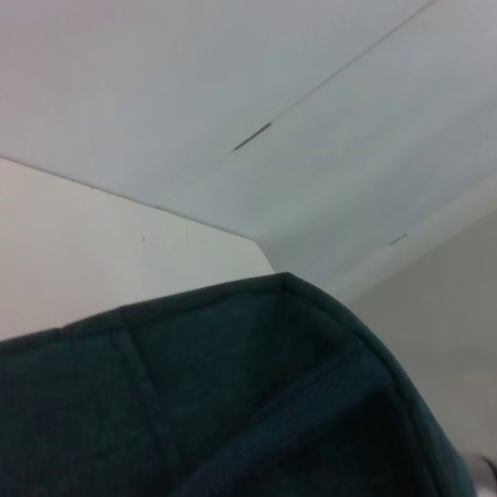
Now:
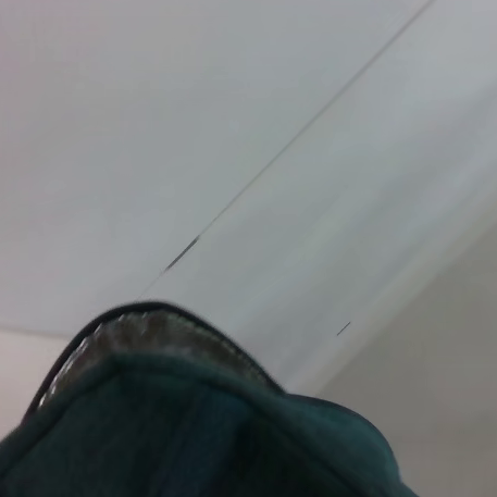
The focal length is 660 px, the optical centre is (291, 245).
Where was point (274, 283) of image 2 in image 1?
[338, 182]
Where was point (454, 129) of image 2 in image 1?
out of view
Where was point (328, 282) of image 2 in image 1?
[393, 191]
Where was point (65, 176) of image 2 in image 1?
[148, 32]
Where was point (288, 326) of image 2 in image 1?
[343, 228]
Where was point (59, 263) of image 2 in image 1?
[129, 123]
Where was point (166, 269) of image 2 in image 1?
[234, 148]
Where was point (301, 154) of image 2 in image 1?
[395, 51]
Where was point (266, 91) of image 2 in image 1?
out of view
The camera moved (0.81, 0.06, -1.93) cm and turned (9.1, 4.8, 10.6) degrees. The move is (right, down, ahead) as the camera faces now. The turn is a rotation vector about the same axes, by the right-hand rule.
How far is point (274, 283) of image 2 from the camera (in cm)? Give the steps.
Match in image 1: (338, 182)
Lens distortion: small
Corrected for the turn = (338, 182) rotated by (-9.1, -4.8, -10.6) degrees = (280, 284)
Shift in x = 280 - 274 = 6 px, too small to triangulate
Depth by eye ≈ 88.1 cm
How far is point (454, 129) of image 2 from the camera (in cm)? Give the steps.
Match in image 1: out of view, so can't triangulate
Depth by eye ≈ 91.2 cm
